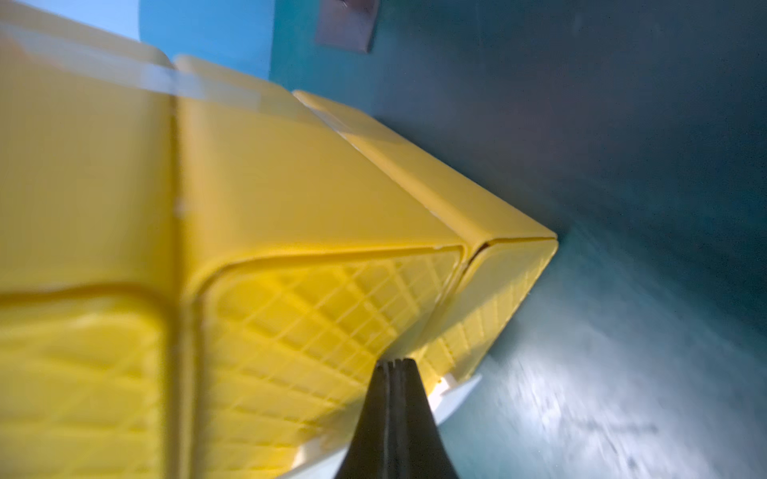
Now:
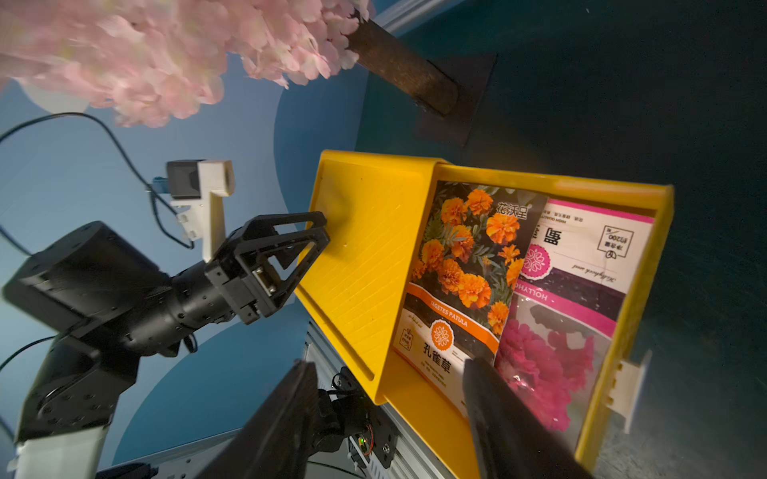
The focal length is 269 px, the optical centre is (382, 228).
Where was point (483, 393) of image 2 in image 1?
on the gripper
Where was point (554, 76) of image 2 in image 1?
out of view
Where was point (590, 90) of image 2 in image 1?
out of view
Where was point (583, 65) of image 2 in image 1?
out of view
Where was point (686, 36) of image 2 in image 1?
out of view
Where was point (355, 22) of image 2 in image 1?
out of view
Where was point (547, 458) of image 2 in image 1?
on the gripper
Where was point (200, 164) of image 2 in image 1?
moved
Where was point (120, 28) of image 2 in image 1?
out of view
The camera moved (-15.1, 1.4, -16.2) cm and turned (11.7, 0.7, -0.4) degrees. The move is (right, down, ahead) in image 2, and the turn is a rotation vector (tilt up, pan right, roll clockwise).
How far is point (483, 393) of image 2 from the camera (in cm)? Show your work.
In image 1: it moves with the camera, so can't triangulate
Depth by eye ≈ 8.6 cm
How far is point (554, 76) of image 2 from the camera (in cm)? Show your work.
In image 1: out of view, so can't triangulate
Depth by eye ≈ 35.6 cm
